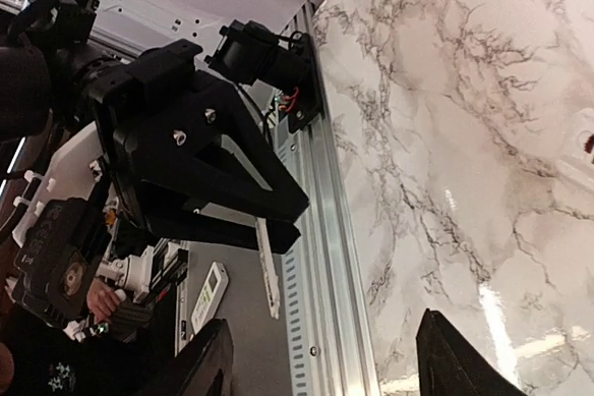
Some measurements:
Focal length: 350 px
How far ahead along the tool axis is the remote control at 589,178 from the TCP? Answer in a sentence.

The remote control at 589,178 is 3.7 inches ahead.

Where is the remote control at 589,178 left-right relative to the gripper fingers, and how far? Tell me briefly.

Probably 6.9 inches right.

